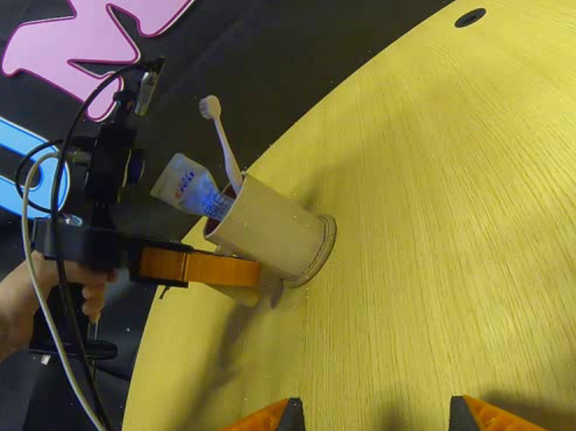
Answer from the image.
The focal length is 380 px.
**Question:** The spot at pixel x=239, y=409 is how far from the camera? Give it in cm.
**Answer:** It's about 32.6 centimeters away.

**Question:** What's the as-the-crow-flies distance from the spot at pixel x=99, y=54 to the spot at pixel x=184, y=97? Give it in cm.
**Answer:** Roughly 19.5 centimeters in a straight line.

**Question:** Could you estimate how far the spot at pixel x=570, y=34 is from the camera? Give it in cm.
**Answer:** Roughly 23.2 centimeters.

**Question:** Given 30 centimeters, is the spot at pixel x=99, y=54 nearer the camera than that? Write 1 for yes and 0 for no.
**Answer:** 0

**Question:** Is the spot at pixel x=279, y=344 less than 76 centimeters from the camera? Write 1 for yes and 0 for no.
**Answer:** 1

**Question:** I need the actual distance from the spot at pixel x=224, y=330 to the spot at pixel x=239, y=409, not the on-screen one. Give it in cm.
**Answer:** Roughly 14.1 centimeters in a straight line.

**Question:** I need to know which is nearer the camera, the spot at pixel x=486, y=174 or the spot at pixel x=224, y=330.
**Answer:** It's the spot at pixel x=486, y=174.

**Question:** Give me the range from the camera to the spot at pixel x=184, y=97. Give it in cm.
**Answer:** Estimated at 64.1 centimeters.

